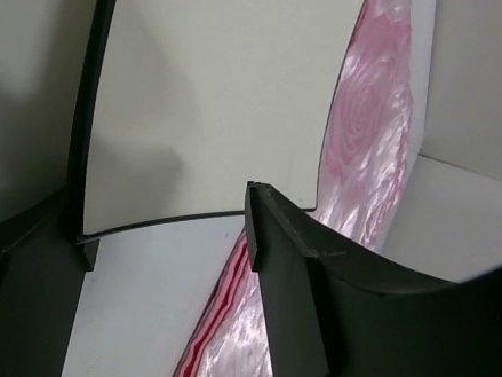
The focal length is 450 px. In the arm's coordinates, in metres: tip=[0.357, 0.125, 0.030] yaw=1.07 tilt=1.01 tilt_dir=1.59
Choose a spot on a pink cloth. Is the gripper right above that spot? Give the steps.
Pink cloth: pixel (224, 370)
Where the gripper would land: (118, 169)
Error right in the image ≈ 0.084 m
Error up in the image ≈ -0.197 m
Image right, in the arm's axes = (cos(yaw), sin(yaw)) = (cos(1.07), sin(1.07)) = (0.480, 0.877)
Image up, in the arm's axes = (-sin(yaw), cos(yaw)) = (-0.877, 0.480)
Move = error right × image right + error up × image up = 0.084 × (0.480, 0.877) + (-0.197) × (-0.877, 0.480) = (0.213, -0.021) m
New position = tip + move = (0.357, 0.125) + (0.213, -0.021) = (0.570, 0.104) m
Distance to move = √(0.213² + (-0.021)²) = 0.214 m
Lined up (within 0.02 m)? 0.214 ≥ 0.02, so no
